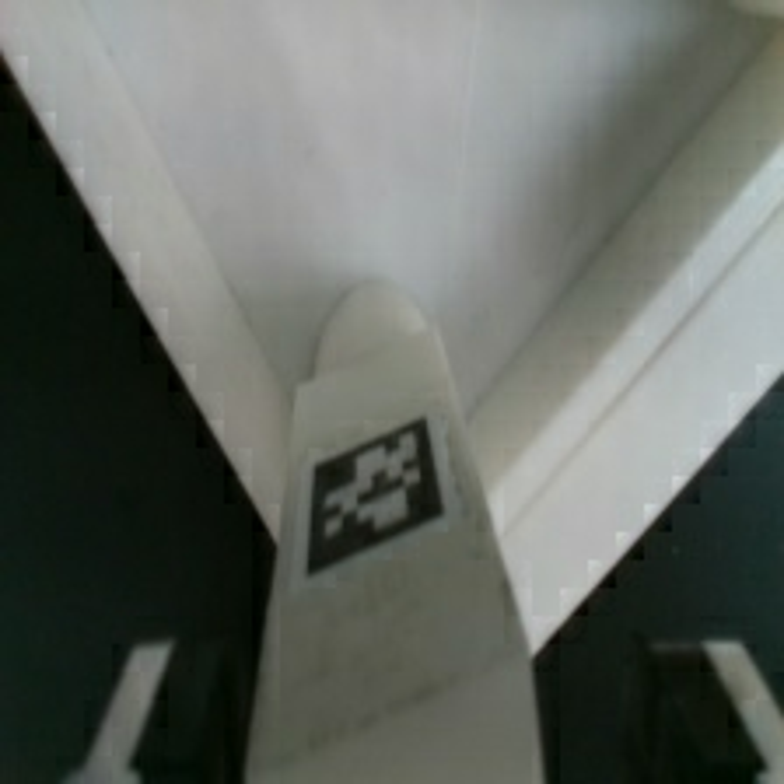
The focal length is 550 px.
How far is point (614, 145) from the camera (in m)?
0.139
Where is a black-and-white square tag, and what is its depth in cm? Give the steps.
Pixel: (372, 495)
Edge pixels: (310, 521), (434, 466)
Apparent size = √((434 − 310)² + (521 − 466)²) = 136 px
Physical size ≈ 2.0 cm
Distance = focal length × physical size ÷ apparent size = 550 × 2.0 ÷ 136 = 8.1 cm
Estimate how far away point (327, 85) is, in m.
0.130
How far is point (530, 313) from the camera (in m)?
0.146
